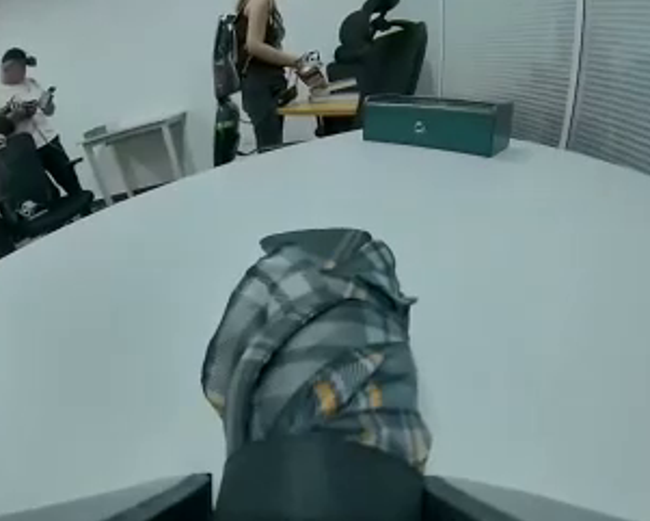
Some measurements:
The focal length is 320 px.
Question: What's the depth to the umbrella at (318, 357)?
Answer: 92mm

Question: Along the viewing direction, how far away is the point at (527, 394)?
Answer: 126mm

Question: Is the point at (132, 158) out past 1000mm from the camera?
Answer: yep

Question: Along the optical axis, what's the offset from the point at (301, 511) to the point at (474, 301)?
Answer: 126mm

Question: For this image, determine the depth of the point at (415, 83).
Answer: 806mm

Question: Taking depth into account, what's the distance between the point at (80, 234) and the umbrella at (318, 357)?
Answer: 409mm

